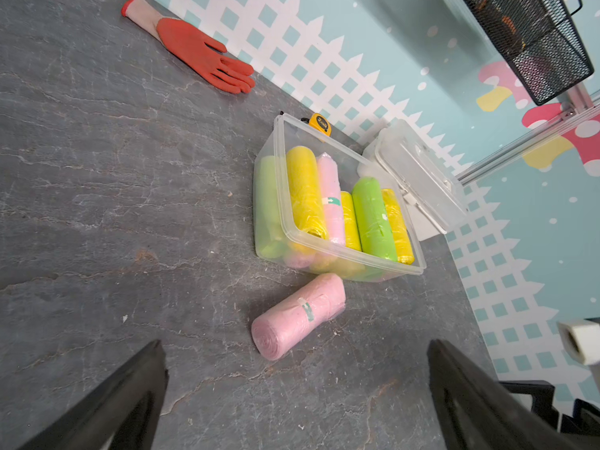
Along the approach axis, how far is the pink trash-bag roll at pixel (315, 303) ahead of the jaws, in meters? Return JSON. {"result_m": 0.176}
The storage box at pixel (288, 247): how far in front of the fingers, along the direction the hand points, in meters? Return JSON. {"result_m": 0.203}
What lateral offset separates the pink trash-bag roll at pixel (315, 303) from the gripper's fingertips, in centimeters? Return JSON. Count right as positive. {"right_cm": 2.6}
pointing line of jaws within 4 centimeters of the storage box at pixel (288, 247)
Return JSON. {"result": false}
